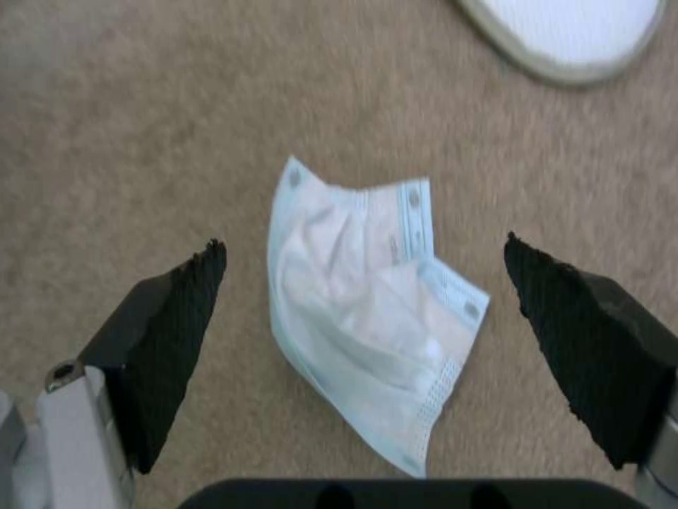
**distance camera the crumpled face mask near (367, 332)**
17.9 cm.

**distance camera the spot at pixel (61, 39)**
28.4 cm.

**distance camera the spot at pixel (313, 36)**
27.2 cm.

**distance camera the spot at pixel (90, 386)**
6.5 cm.

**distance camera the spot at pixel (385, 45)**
26.4 cm.

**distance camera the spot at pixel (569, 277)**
9.4 cm.

